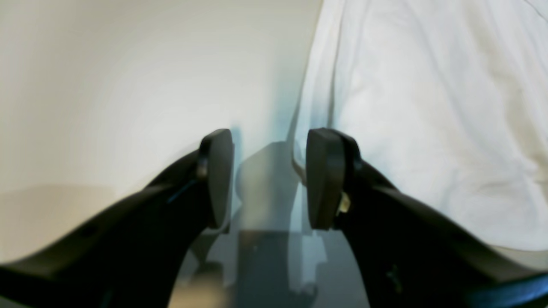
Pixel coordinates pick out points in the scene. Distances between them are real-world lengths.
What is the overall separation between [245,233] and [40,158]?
0.107 metres

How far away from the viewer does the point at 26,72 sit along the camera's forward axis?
0.360ft

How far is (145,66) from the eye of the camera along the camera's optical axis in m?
0.122

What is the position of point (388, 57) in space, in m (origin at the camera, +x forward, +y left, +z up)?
(0.152, -0.072, 0.065)

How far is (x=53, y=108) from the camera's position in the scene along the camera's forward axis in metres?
0.112

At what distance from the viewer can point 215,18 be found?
13.2cm

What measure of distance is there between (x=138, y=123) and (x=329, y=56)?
0.383 feet

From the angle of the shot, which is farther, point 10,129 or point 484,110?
point 484,110

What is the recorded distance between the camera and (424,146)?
0.496ft

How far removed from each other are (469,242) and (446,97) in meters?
0.142

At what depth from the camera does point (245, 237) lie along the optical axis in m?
0.129

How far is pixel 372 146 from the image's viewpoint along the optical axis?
14.6 centimetres

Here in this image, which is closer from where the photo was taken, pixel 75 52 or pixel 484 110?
pixel 75 52

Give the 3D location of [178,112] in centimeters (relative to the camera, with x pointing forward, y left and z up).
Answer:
(12.4, 5.3, 2.4)

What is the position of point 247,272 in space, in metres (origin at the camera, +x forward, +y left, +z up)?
(0.128, 0.017, -0.064)

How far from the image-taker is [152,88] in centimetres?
12.2

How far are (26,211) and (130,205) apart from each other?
3.60 inches

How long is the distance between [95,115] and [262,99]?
0.282 feet

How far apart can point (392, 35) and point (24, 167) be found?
0.219 m

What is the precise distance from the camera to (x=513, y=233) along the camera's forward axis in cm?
15.9
